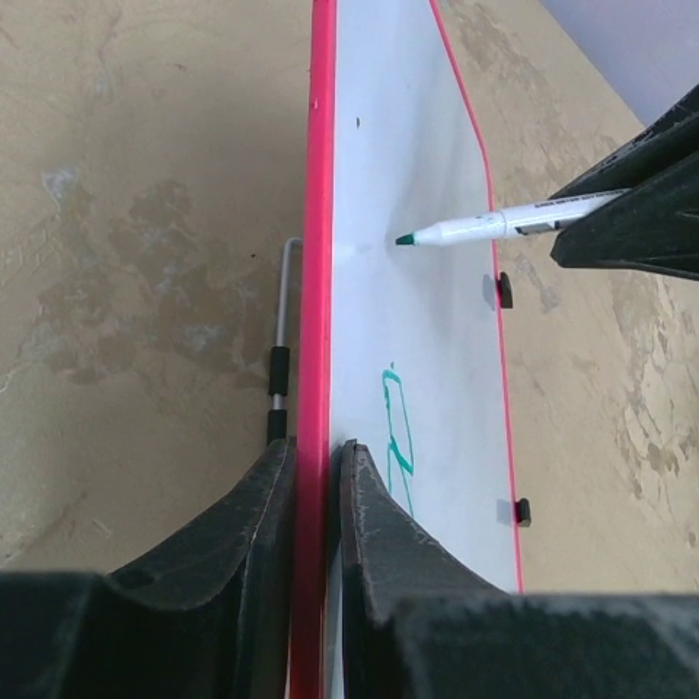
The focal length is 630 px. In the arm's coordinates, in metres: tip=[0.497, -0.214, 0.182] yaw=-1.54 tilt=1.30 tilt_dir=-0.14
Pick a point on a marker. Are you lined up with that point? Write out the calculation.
Marker: at (484, 226)
Spot straight below the gripper: (141, 534)
Gap right in the image ≈ 0.055 m
Gap up in the image ≈ 0.081 m
Image right, in the arm's axes = (cos(yaw), sin(yaw)) = (cos(-1.54), sin(-1.54)) = (0.031, -1.000)
Image up, in the arm's axes = (-sin(yaw), cos(yaw)) = (1.000, 0.031)
Move = gap right · image right + gap up · image up = 0.055 · (0.031, -1.000) + 0.081 · (1.000, 0.031) = (0.083, -0.052) m
Target = tip + move = (0.497, -0.214) + (0.083, -0.052) = (0.580, -0.266) m
Length of the move = √(0.083² + (-0.052)²) = 0.098 m
Lined up (within 0.02 m)? 0.098 ≥ 0.02, so no
